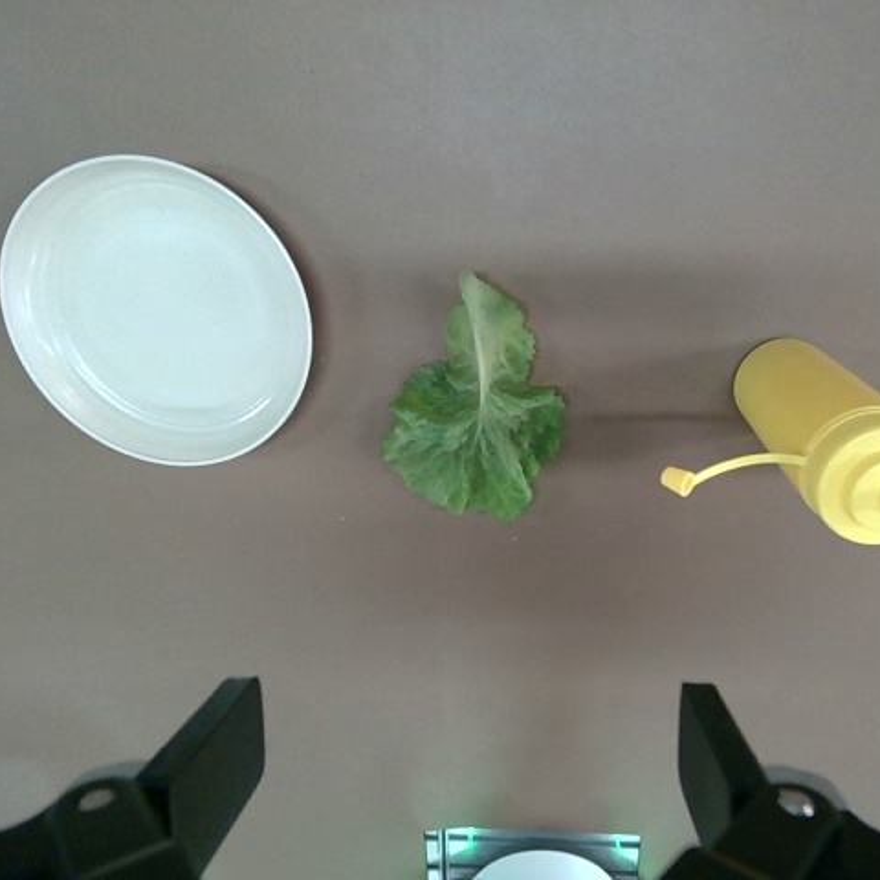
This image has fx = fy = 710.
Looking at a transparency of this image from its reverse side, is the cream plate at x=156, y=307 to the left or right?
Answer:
right
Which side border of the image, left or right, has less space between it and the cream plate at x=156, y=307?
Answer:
left
